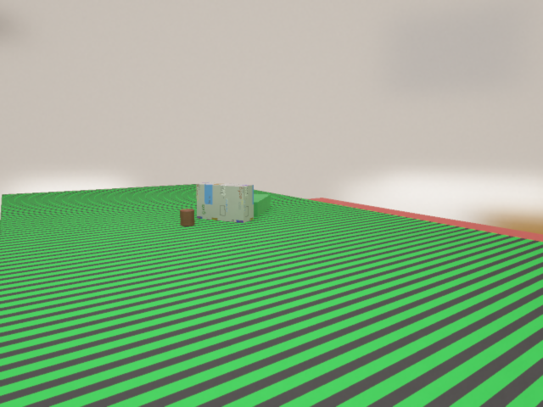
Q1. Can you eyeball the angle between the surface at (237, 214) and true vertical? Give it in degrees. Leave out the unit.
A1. 0

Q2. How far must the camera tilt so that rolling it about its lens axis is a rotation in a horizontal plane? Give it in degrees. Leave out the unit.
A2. 81

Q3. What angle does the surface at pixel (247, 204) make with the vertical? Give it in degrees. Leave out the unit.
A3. 0

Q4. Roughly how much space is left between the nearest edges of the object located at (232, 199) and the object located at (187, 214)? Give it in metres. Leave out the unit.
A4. 0.06

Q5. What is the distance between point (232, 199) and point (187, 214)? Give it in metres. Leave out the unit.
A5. 0.11

